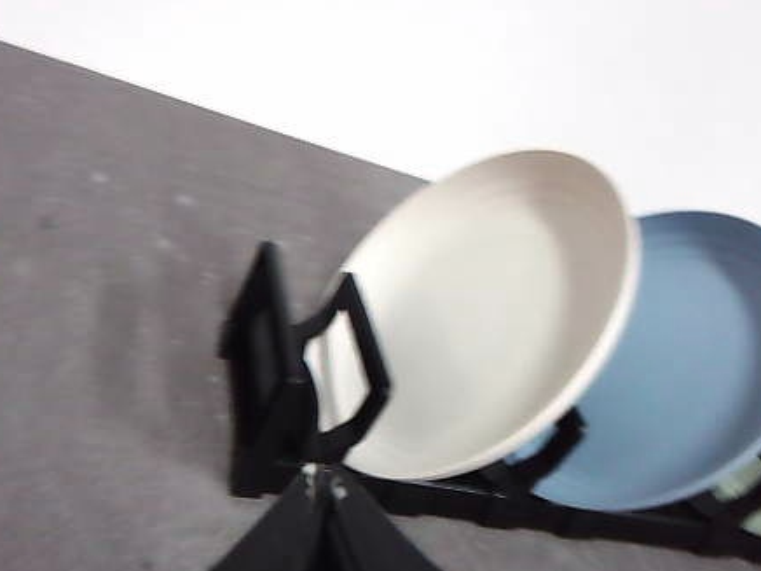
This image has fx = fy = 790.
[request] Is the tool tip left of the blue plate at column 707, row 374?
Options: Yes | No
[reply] Yes
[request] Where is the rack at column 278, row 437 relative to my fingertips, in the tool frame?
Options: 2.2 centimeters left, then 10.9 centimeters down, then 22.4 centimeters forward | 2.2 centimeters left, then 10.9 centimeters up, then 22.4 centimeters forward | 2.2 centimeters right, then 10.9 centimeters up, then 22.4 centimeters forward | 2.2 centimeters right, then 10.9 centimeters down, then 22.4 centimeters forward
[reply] 2.2 centimeters left, then 10.9 centimeters down, then 22.4 centimeters forward
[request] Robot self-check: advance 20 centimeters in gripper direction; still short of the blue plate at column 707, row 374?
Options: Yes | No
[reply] Yes
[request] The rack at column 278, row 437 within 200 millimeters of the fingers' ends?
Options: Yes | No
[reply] No
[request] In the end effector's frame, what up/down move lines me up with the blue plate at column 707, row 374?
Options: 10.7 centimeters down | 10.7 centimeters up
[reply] 10.7 centimeters down
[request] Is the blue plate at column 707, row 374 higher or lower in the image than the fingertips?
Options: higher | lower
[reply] higher
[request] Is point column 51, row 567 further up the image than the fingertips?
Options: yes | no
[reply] no
